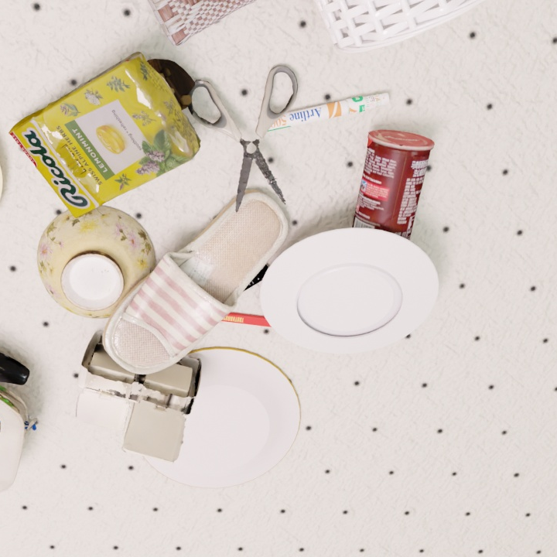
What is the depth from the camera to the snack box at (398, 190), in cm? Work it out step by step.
Edge pixels: (402, 131), (381, 229)
Actual size across the line of sight ≈ 11.4 cm
Size in the image = √((402 − 381)² + (229 − 131)²) = 100 px
Focal length ≈ 710 px
Distance = focal length × actual size ÷ size in the image = 710 × 11.4 ÷ 100 = 80.9 cm
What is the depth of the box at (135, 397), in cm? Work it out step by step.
Edge pixels: (82, 361), (197, 393)
Actual size across the line of sight ≈ 14.1 cm
Size in the image = √((197 − 82)² + (393 − 361)²) = 119 px
Distance = focal length × actual size ÷ size in the image = 710 × 14.1 ÷ 119 = 84.1 cm
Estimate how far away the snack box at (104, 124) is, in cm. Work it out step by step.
Edge pixels: (42, 175), (178, 95)
Actual size across the line of sight ≈ 16.4 cm
Size in the image = √((178 − 42)² + (175 − 95)²) = 158 px
Distance = focal length × actual size ÷ size in the image = 710 × 16.4 ÷ 158 = 73.7 cm
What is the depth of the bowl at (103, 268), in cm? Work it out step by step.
Edge pixels: (36, 261), (156, 261)
Actual size across the line of sight ≈ 13.9 cm
Size in the image = 156 − 36 = 120 px
Distance = focal length × actual size ÷ size in the image = 710 × 13.9 ÷ 120 = 82.2 cm
